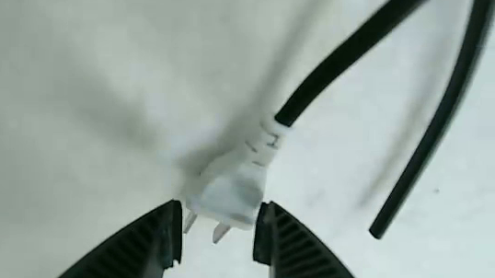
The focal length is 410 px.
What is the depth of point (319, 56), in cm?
10.5
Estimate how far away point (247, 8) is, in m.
0.097
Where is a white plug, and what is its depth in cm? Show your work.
Pixel: (225, 194)
Opposite edges: (206, 166), (264, 187)
Apparent size = √((264 - 206)² + (187 - 166)²) = 62 px
Real size ≈ 1.9 cm
Distance from the camera = focal length × real size / apparent size = 410 × 1.9 / 62 = 12.6 cm
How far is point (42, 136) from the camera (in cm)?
12.4
